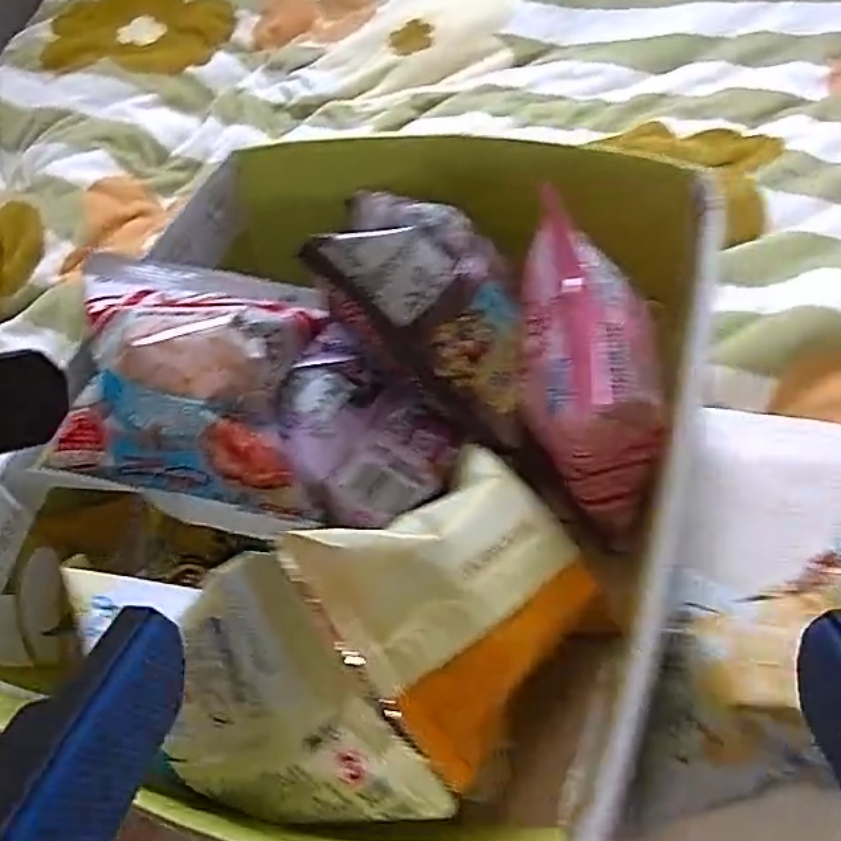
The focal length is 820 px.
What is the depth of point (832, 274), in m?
0.69
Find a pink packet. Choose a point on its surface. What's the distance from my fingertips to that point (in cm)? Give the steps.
Where the fingertips would meet: pixel (489, 621), depth ≈ 12.9 cm
Pink packet: pixel (596, 397), depth ≈ 30.4 cm
Forward = object depth - fingertip depth = 30.4 - 12.9 = 17.5 cm
Right of the fingertips ≈ 4.2 cm
Down from the fingertips ≈ -3.6 cm
Straight-line distance = sqrt(forward^2 + right^2 + down^2) = sqrt(17.5^2 + 4.2^2 + (-3.6)^2) = 18.4 cm
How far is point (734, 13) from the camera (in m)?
0.99
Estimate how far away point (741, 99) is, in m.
0.89
